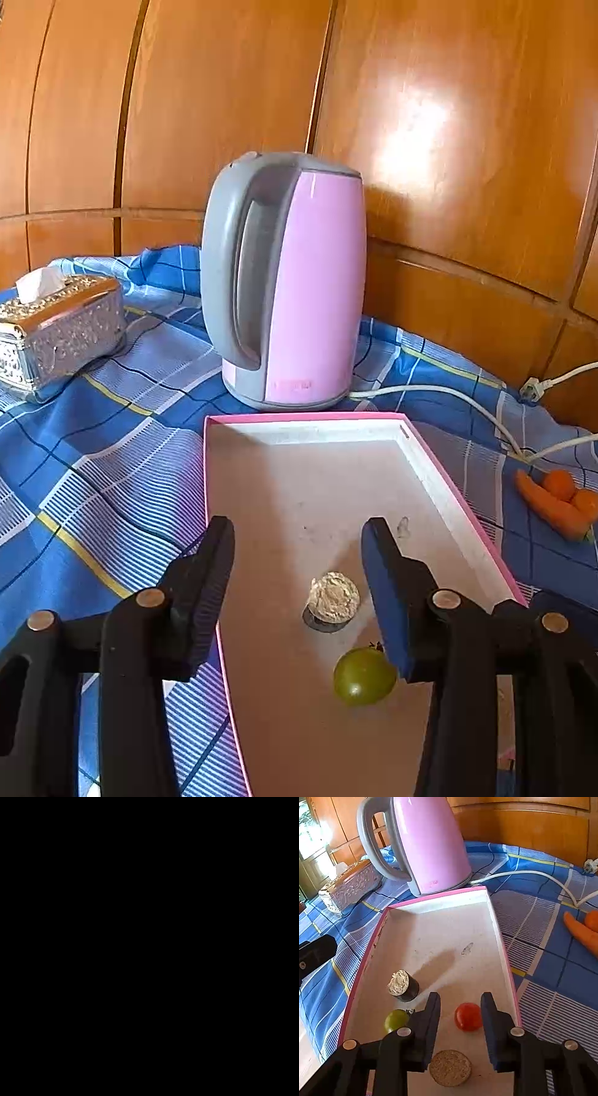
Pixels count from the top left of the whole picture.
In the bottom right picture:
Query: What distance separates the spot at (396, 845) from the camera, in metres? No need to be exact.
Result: Looks like 0.28 m.
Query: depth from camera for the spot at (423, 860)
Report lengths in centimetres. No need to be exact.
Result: Looks like 30 cm.
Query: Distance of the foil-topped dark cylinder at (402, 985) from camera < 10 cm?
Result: No.
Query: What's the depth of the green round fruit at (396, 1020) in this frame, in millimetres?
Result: 160 mm or so.
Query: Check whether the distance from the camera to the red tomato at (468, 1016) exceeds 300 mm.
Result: No.
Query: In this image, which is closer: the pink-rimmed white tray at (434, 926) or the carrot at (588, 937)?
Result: It's the carrot.
